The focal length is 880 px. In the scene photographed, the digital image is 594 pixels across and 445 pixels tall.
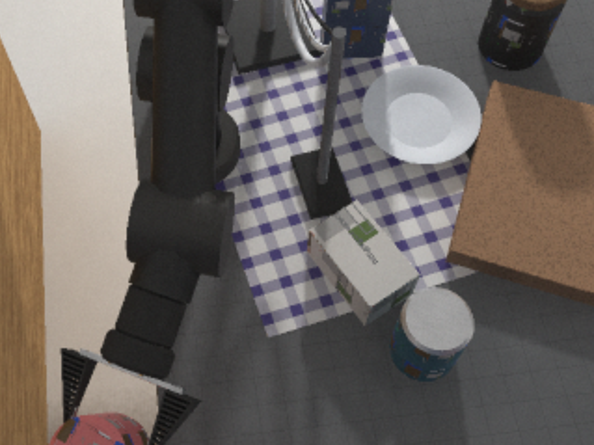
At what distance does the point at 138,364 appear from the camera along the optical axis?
845 mm

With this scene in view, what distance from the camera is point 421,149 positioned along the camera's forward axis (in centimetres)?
115.8

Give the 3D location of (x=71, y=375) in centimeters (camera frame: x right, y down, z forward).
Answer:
(-22.6, 15.4, 88.1)

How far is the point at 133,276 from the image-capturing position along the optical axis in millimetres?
872

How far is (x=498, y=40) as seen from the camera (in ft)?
3.85

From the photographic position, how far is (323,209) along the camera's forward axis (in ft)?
3.64

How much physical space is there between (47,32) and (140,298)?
165.1cm

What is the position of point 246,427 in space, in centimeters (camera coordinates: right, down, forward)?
(-5.8, 22.8, 100.9)

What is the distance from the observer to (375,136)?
3.771 feet

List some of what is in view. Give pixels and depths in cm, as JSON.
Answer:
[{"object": "plate", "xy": [421, 114], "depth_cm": 118.4}, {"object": "can", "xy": [431, 334], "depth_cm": 94.8}, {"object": "box", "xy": [548, 194], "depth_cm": 110.6}]

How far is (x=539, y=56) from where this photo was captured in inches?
47.57

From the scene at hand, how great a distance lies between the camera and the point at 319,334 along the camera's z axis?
1.06 metres
